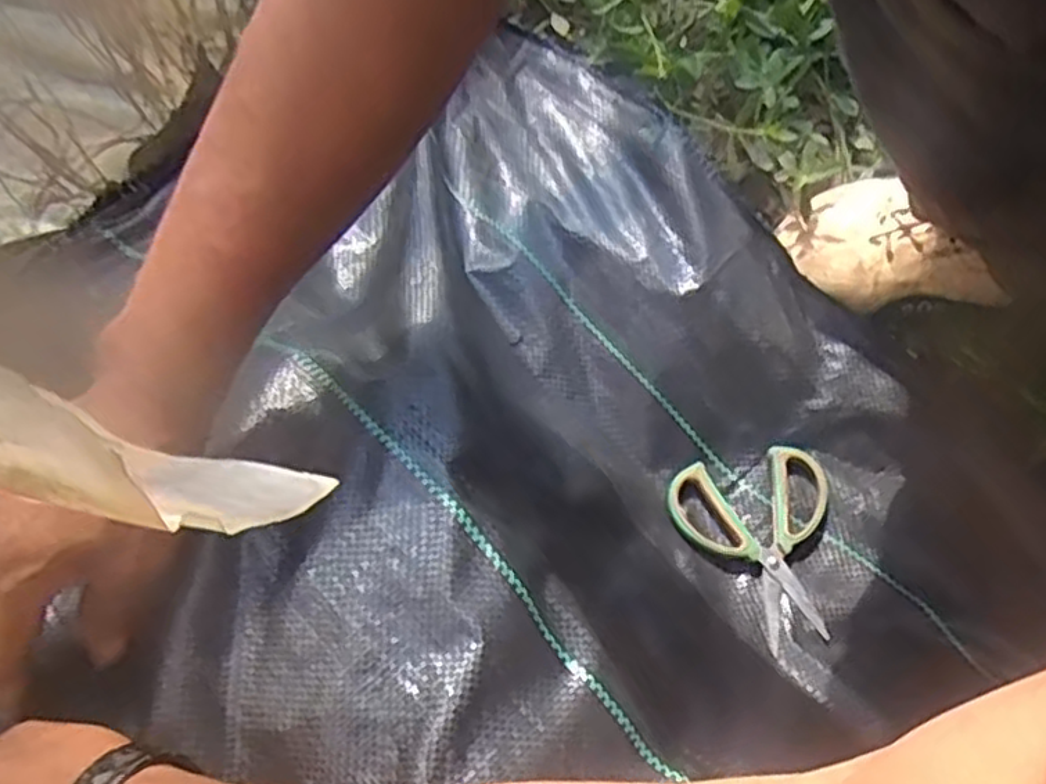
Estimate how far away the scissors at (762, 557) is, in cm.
50.5
